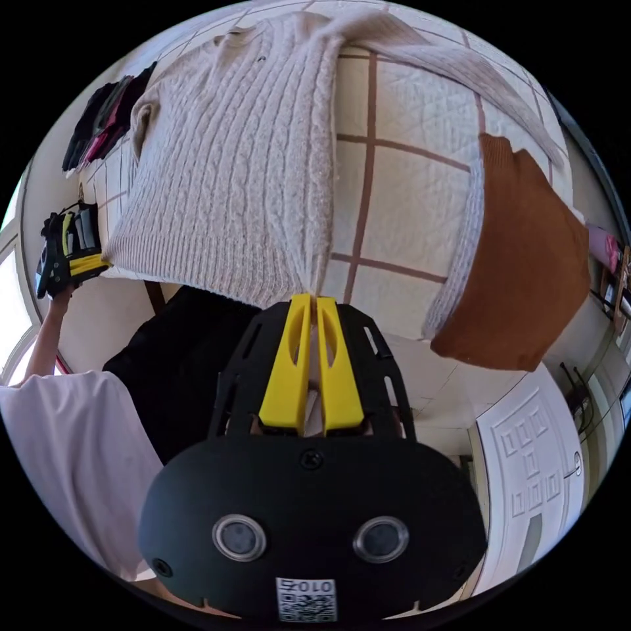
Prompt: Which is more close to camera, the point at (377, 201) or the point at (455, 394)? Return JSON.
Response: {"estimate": "point at (377, 201)"}

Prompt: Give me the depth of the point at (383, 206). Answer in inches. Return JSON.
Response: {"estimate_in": 8.3}

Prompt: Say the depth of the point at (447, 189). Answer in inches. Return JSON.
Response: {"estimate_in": 6.7}

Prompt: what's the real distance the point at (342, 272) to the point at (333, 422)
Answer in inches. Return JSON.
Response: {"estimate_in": 9.6}

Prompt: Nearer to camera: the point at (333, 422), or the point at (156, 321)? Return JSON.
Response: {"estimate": "point at (333, 422)"}

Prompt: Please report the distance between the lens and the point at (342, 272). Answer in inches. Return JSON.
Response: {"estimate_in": 10.8}

